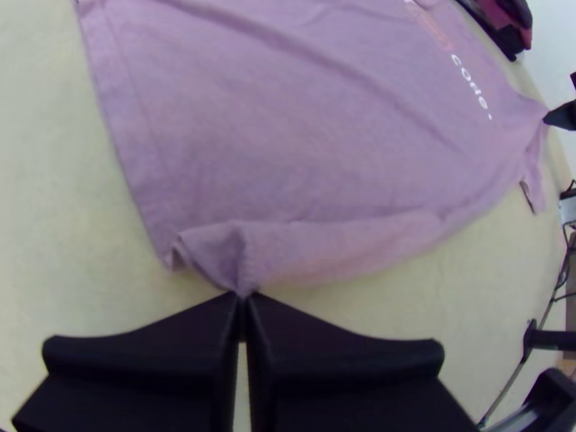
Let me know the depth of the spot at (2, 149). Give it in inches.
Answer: 4.8 inches.
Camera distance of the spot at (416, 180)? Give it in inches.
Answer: 9.0 inches.
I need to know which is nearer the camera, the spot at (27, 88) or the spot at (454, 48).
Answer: The spot at (27, 88).
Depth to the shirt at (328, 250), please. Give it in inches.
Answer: 7.0 inches.
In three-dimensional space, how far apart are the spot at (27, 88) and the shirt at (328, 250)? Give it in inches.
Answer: 10.0 inches.
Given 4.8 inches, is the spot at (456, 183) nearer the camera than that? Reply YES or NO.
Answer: NO.
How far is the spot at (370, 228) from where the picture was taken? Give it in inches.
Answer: 7.8 inches.
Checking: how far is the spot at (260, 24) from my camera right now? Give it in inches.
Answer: 8.2 inches.
